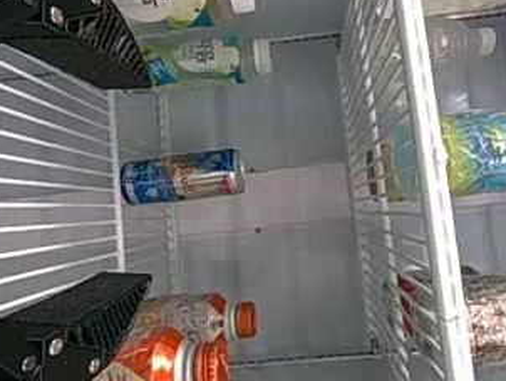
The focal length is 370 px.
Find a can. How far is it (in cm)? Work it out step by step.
Position in the image: (195, 175)
Edges: (120, 185), (243, 169)
Span in the image = sqrt((243 - 120)**2 + (185 - 169)**2) = 124 px
Actual span ~ 13.5 cm
Depth = focal length * actual span / span in the image = 370 * 13.5 / 124 = 40.3 cm
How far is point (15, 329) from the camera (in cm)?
10.6
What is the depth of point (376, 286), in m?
0.46
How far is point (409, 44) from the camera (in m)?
0.21
